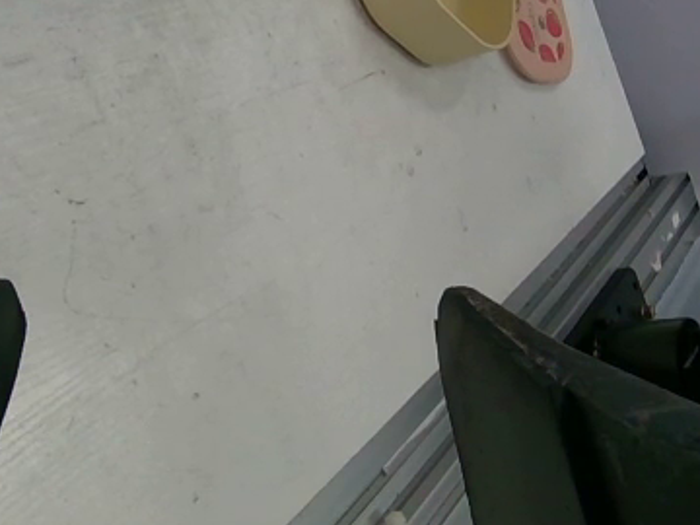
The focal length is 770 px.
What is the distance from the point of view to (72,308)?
25.6cm

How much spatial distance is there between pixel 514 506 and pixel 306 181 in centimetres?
25.8

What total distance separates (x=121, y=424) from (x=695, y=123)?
0.632 metres

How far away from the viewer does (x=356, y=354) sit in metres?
0.367

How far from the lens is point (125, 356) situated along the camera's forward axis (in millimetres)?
270

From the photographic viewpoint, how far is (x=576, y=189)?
58.2cm

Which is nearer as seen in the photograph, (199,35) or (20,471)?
(20,471)

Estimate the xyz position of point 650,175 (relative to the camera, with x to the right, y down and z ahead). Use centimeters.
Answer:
(28.3, -8.4, 76.2)

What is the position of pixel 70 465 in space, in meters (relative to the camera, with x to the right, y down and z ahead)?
(-0.093, 0.068, 0.248)

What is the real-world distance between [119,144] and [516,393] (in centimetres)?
21.1

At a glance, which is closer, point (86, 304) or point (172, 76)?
point (86, 304)

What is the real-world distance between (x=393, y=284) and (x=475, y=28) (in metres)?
0.171

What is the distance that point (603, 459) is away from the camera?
3.32 inches

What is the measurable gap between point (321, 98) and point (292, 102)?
0.022 m

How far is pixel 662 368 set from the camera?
1.629 ft

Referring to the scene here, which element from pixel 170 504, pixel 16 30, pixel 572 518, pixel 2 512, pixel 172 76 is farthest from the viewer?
pixel 172 76

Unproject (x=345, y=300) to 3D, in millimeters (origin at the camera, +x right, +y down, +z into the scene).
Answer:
(-3, 18, 366)

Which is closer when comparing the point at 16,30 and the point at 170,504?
the point at 16,30

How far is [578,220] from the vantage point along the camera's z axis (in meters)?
0.577

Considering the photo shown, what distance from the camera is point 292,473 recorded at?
325 millimetres

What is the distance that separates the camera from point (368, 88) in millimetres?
404

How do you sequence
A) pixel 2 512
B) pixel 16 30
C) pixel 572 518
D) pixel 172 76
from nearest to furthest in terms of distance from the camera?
pixel 572 518
pixel 2 512
pixel 16 30
pixel 172 76

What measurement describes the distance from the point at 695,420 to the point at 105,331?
8.50 inches
